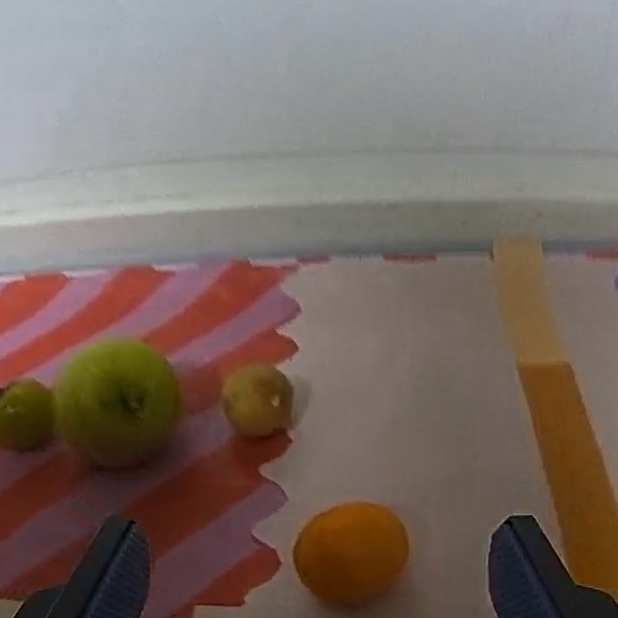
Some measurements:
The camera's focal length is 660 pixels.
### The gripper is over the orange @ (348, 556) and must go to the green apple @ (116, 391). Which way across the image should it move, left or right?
Left

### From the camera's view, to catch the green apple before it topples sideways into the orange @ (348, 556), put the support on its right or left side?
Right

